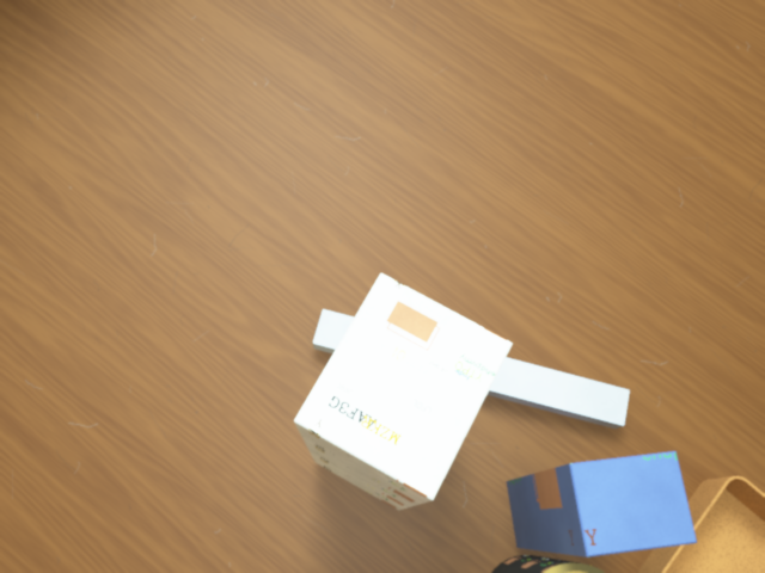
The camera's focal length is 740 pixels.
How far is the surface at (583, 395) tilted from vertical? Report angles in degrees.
roughly 90 degrees
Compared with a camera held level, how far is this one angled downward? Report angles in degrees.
roughly 72 degrees
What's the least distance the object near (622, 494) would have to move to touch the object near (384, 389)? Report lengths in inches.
roughly 2.3 inches
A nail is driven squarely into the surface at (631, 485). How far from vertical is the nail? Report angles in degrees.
roughly 0 degrees
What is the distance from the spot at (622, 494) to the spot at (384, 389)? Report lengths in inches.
roughly 5.7 inches
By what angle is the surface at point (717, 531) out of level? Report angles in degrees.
roughly 0 degrees
